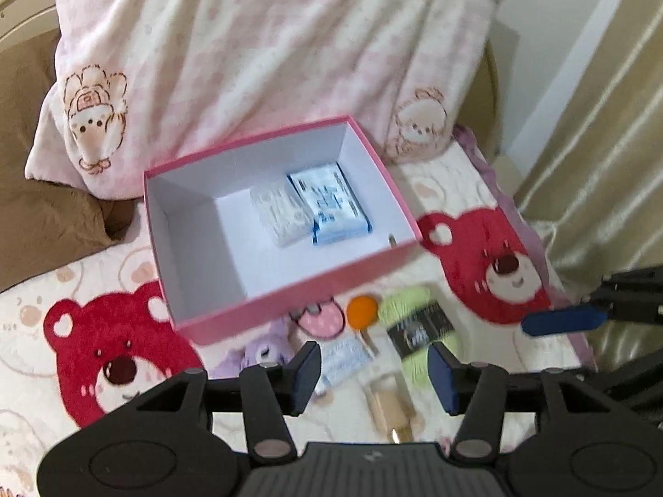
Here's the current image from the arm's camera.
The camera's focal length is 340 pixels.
The z-distance from the camera to the orange ball is 0.414 meters.
In reality, the orange ball is 0.039 meters wide.
As the crow flies, the pink box near x=225, y=277 to the orange ball near x=361, y=312 is 0.183 meters.
